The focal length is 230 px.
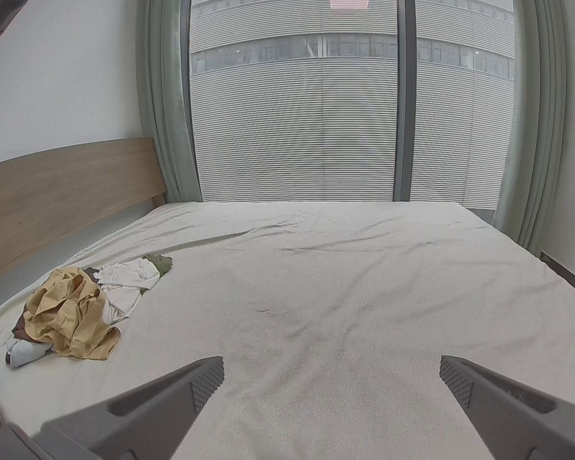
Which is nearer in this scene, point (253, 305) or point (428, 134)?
point (253, 305)

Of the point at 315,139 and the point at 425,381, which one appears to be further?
the point at 315,139

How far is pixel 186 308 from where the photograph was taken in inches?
21.52

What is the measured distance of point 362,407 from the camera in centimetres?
27.0

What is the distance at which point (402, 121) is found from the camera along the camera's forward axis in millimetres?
1209

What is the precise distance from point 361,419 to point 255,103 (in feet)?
5.332

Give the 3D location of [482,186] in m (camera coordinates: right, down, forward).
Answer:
(1.241, -0.307, 1.175)

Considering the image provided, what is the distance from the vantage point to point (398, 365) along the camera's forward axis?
321 millimetres

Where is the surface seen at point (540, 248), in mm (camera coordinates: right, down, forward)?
(1642, 102, 978)

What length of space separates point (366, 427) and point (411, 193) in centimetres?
136.5

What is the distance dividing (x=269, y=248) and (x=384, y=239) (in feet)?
1.366

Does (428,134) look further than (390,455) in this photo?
Yes

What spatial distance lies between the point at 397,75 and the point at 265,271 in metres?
1.401

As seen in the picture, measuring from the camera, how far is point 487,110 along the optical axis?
102.2 cm

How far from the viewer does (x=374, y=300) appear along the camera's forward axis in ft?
1.630

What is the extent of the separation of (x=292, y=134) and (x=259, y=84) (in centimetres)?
39.2

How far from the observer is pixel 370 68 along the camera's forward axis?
1.217 meters

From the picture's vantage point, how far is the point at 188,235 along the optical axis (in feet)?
3.293

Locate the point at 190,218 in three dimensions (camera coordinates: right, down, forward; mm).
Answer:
(-515, -61, 1229)

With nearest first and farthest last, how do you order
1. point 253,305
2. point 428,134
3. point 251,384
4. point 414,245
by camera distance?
point 251,384 < point 253,305 < point 414,245 < point 428,134

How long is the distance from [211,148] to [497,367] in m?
1.774

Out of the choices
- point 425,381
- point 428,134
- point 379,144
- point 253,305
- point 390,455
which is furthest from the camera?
point 379,144

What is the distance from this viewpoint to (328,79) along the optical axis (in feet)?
4.248
